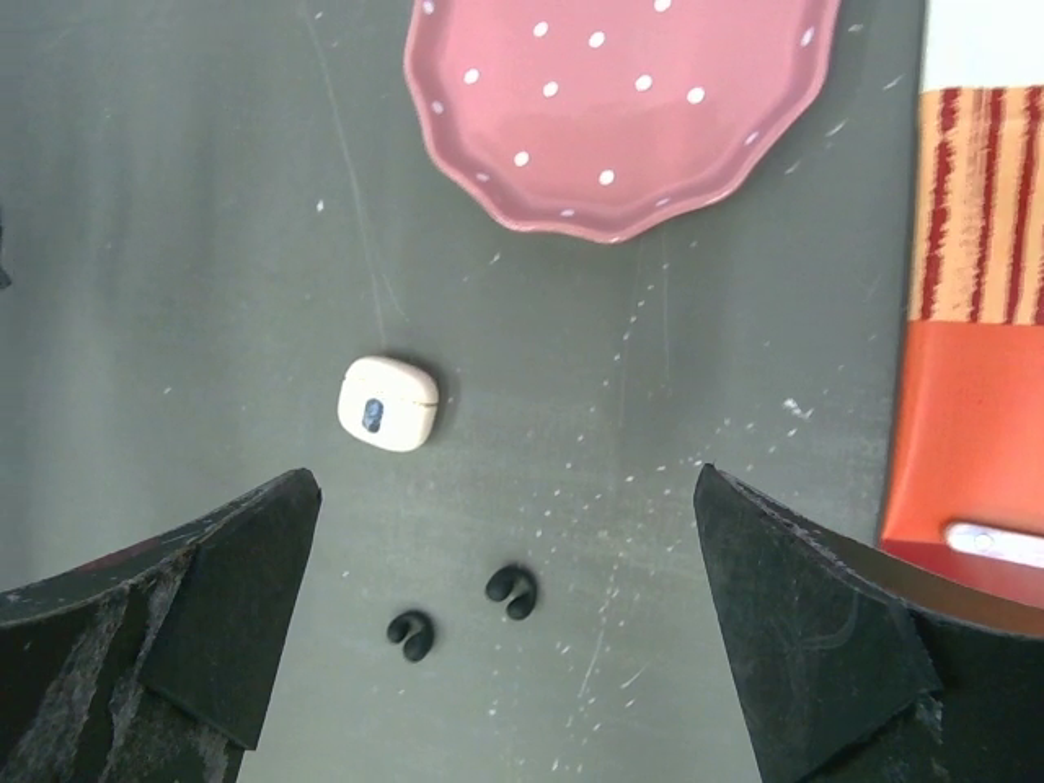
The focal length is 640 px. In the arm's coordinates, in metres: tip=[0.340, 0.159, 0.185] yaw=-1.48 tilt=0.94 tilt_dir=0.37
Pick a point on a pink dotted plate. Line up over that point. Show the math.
Pink dotted plate: at (596, 121)
Spot straight below the gripper: (634, 443)
Error right in the image ≈ -0.015 m
Error up in the image ≈ 0.152 m
Image right, in the arm's axes = (cos(yaw), sin(yaw)) = (cos(-1.48), sin(-1.48)) = (0.091, -0.996)
Image up, in the arm's axes = (-sin(yaw), cos(yaw)) = (0.996, 0.091)
Move = error right × image right + error up × image up = -0.015 × (0.091, -0.996) + 0.152 × (0.996, 0.091) = (0.150, 0.029) m
Goal = tip + move = (0.340, 0.159) + (0.150, 0.029) = (0.490, 0.188) m
Distance to move = √(0.150² + 0.029²) = 0.153 m
Lined up before moving (within 0.02 m)? 0.153 ≥ 0.02, so no
